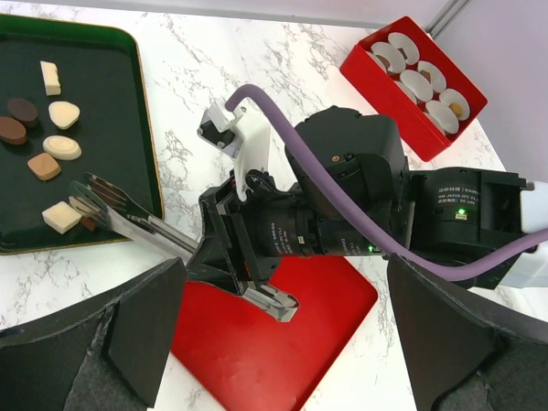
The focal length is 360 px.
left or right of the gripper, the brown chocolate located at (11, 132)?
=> left
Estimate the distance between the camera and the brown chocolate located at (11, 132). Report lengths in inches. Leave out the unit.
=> 15.4
